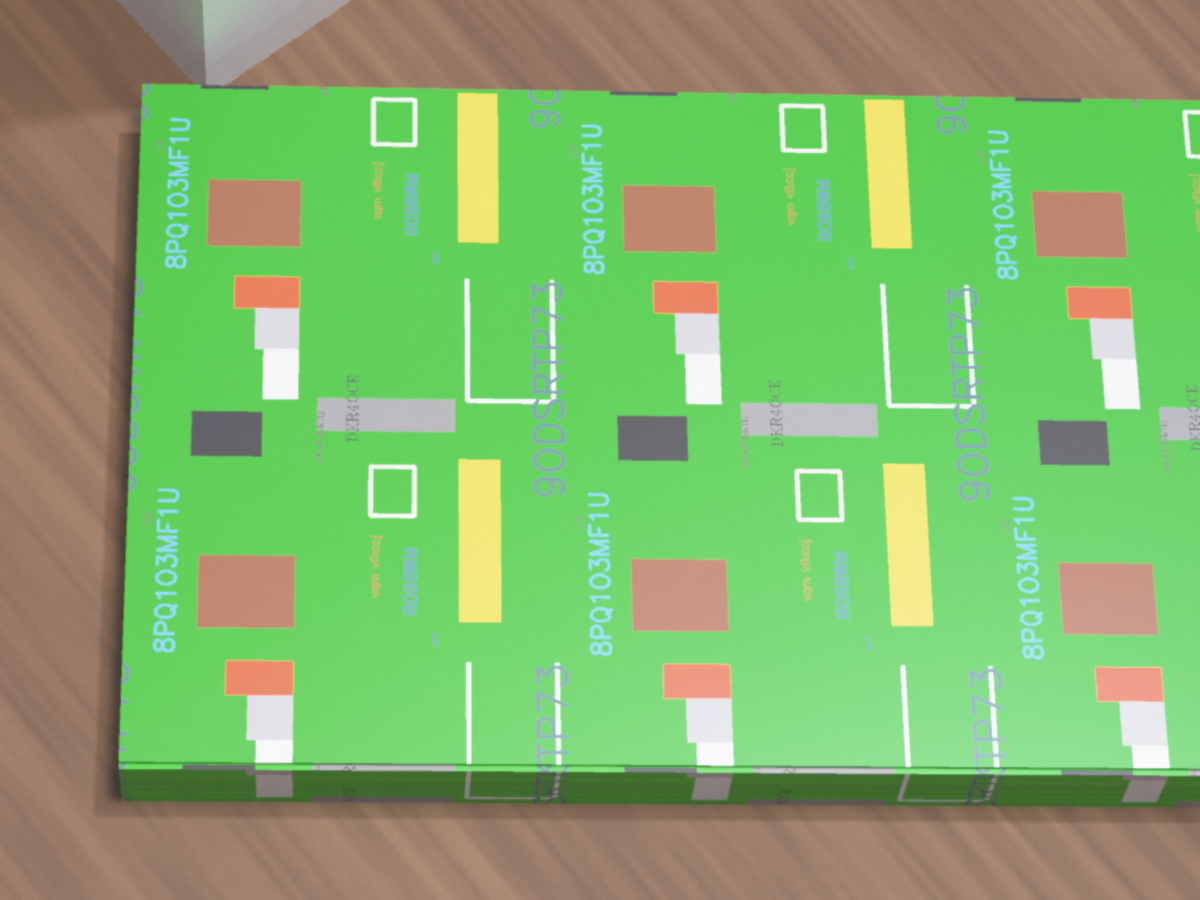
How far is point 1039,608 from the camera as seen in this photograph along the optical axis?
796 mm

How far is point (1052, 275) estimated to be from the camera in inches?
32.60

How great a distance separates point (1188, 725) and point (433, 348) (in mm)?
158

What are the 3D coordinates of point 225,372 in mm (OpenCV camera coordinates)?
(-70, -15, 808)

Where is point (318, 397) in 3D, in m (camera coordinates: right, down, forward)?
(-0.053, -0.010, 0.807)

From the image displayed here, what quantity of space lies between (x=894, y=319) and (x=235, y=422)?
12.7 cm

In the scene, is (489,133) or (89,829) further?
(489,133)

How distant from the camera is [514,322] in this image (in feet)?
2.679

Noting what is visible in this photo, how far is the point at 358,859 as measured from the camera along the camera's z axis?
78.4cm

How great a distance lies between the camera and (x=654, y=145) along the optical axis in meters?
0.836

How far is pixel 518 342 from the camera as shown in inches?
32.08

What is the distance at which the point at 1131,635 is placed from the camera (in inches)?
31.30

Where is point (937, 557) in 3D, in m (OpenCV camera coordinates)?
(0.063, 0.020, 0.800)

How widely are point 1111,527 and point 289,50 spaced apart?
7.55 inches

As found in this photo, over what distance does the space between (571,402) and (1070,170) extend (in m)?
0.111

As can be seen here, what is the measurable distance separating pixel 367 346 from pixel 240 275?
0.028m

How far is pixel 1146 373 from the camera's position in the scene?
0.820m

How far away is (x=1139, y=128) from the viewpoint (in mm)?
844
